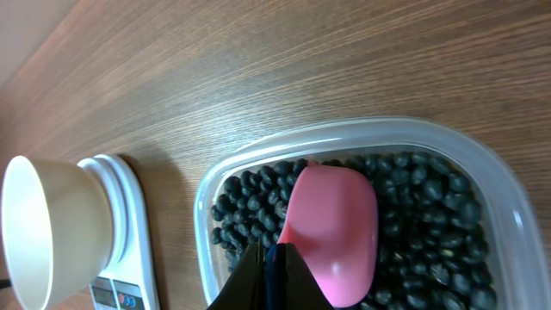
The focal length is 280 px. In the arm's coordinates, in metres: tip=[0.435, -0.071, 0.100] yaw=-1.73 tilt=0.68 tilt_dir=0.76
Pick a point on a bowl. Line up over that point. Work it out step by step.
Bowl: pixel (345, 138)
Spot straight below the gripper: (362, 201)
Offset right in the image ≈ 0.011 m (measured in the arm's xy plane; from this camera angle, the point appears left of the landing spot)
Offset up in the image ≈ 0.041 m
Image right, in the arm's axes = (cos(yaw), sin(yaw)) = (cos(-1.73), sin(-1.73)) = (-0.159, -0.987)
Image up, in the arm's axes = (-sin(yaw), cos(yaw)) = (0.987, -0.159)
Move = offset right * image right + offset up * image up = 0.011 * (-0.159, -0.987) + 0.041 * (0.987, -0.159) = (0.039, -0.017) m
Goal = tip + move = (0.435, -0.071) + (0.039, -0.017) = (0.474, -0.088) m
Length of the move = sqrt(0.039^2 + (-0.017)^2) = 0.043 m
Already lined up (within 0.02 m)? 0.043 >= 0.02, so no
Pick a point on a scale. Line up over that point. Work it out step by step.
Scale: pixel (123, 289)
Spot straight below the gripper: (362, 201)
Offset right in the image ≈ -0.284 m
Offset up in the image ≈ -0.142 m
Image right, in the arm's axes = (cos(yaw), sin(yaw)) = (cos(-1.73), sin(-1.73)) = (-0.159, -0.987)
Image up, in the arm's axes = (-sin(yaw), cos(yaw)) = (0.987, -0.159)
Move = offset right * image right + offset up * image up = -0.284 * (-0.159, -0.987) + (-0.142) * (0.987, -0.159) = (-0.095, 0.303) m
Goal = tip + move = (0.435, -0.071) + (-0.095, 0.303) = (0.340, 0.232) m
Length of the move = sqrt((-0.095)^2 + 0.303^2) = 0.318 m
Already lined up (within 0.02 m)? 0.318 >= 0.02, so no
